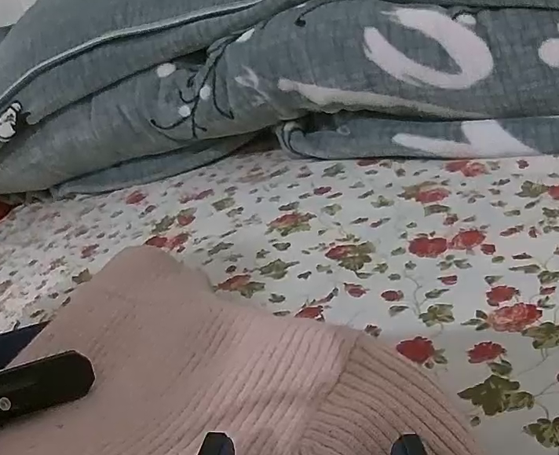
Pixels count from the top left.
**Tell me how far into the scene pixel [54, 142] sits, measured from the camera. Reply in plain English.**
Measured from the camera, pixel [54, 142] is 0.564m away.

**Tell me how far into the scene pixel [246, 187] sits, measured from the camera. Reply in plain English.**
Measured from the camera, pixel [246, 187] is 0.431m away.

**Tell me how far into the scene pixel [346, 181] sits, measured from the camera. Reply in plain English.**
Measured from the camera, pixel [346, 181] is 0.372m away.

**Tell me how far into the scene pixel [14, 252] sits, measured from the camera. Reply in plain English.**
Measured from the camera, pixel [14, 252] is 0.550m away.

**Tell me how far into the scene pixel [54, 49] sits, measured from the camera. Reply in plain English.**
Measured from the camera, pixel [54, 49] is 0.516m away.

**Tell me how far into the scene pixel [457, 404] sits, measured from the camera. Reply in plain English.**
Measured from the camera, pixel [457, 404] is 0.161m away.

